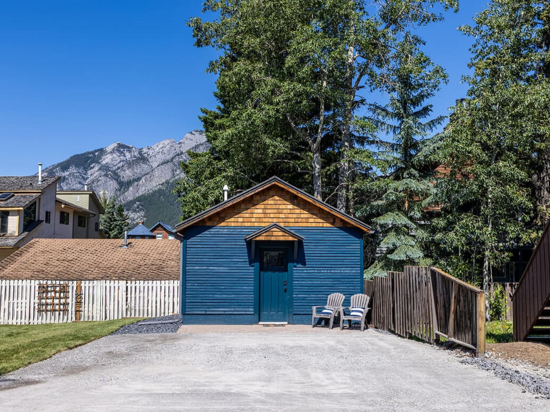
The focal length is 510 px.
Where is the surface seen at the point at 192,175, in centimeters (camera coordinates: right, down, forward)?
(-463, -170, 2844)

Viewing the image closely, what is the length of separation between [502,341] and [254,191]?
8.15 m

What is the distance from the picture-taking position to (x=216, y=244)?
15960 millimetres

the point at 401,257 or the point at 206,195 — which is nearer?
the point at 401,257

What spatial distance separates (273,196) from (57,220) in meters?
26.4

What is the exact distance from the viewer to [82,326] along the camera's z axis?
16372 mm

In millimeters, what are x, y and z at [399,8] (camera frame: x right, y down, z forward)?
(6152, -9794, 25144)

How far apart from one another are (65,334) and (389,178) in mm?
14306

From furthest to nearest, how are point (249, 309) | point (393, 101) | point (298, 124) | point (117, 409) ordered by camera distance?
point (298, 124) → point (393, 101) → point (249, 309) → point (117, 409)

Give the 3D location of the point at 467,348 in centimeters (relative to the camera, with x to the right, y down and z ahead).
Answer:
(376, 279, 995)

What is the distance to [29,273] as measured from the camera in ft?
73.2

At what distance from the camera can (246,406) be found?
628 centimetres

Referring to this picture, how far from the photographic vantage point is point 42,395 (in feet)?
22.4

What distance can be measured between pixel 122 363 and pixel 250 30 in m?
21.4

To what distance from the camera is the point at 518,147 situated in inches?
716

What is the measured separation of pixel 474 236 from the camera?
17.9 meters

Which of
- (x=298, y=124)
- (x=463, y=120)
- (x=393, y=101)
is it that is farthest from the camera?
(x=298, y=124)

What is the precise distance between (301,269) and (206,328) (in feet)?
11.3

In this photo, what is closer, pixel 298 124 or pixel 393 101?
pixel 393 101

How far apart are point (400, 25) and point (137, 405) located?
80.3ft

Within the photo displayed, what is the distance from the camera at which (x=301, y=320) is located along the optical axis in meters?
15.9

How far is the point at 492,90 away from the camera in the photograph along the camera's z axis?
18.8m

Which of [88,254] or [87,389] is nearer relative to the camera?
[87,389]
